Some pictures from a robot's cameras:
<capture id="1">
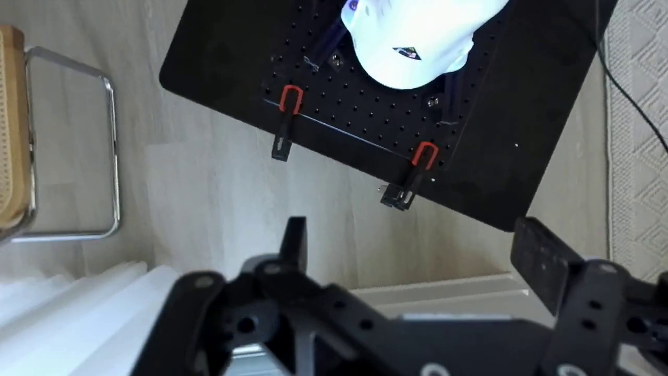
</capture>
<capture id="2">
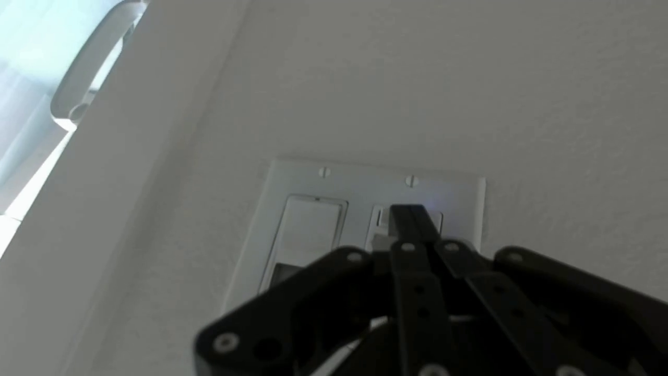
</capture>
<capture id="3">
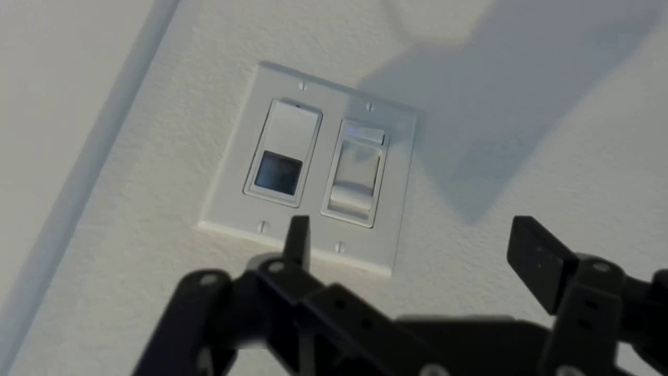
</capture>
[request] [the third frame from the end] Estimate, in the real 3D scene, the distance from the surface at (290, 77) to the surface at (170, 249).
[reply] 99.4 cm.
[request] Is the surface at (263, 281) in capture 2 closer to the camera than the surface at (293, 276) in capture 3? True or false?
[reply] False.
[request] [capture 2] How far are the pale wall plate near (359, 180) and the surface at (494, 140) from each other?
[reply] 7.3 cm.
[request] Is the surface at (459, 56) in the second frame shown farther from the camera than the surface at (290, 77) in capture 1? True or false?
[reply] False.
